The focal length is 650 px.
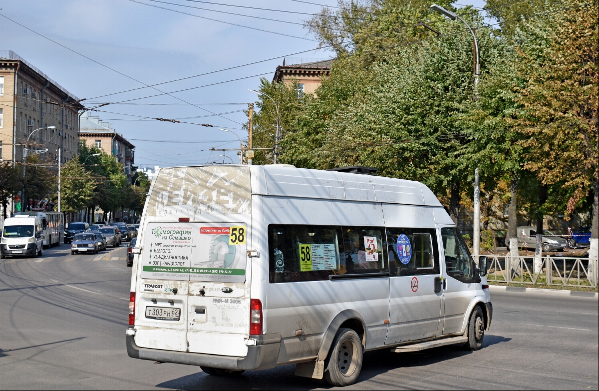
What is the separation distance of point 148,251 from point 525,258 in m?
18.0

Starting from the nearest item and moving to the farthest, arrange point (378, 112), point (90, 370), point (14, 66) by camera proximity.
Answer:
point (90, 370)
point (378, 112)
point (14, 66)

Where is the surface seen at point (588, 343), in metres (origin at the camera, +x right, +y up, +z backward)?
(3.07, -1.57, -6.86)

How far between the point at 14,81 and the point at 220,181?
65.1m

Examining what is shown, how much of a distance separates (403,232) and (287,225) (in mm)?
2284

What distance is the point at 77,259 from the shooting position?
3744 cm

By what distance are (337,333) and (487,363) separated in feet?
8.36

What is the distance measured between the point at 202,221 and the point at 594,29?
17070mm

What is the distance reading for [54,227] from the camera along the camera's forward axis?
2141 inches

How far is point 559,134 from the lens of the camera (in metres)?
19.8

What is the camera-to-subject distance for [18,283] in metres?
22.6

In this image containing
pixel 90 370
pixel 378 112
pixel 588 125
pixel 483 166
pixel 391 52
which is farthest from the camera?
pixel 391 52

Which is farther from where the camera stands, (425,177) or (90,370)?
(425,177)

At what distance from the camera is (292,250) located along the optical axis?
285 inches

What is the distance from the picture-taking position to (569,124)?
65.1ft

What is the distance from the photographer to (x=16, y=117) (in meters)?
65.4

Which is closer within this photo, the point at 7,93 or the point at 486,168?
the point at 486,168

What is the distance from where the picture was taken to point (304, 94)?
1802 inches

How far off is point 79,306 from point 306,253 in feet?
33.8

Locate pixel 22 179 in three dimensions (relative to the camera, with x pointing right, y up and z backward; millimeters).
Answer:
(-23497, 1398, -54781)

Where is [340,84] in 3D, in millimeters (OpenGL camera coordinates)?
(2421, 6595, -38406)

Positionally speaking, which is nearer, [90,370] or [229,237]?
[229,237]

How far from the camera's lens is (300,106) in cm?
4488
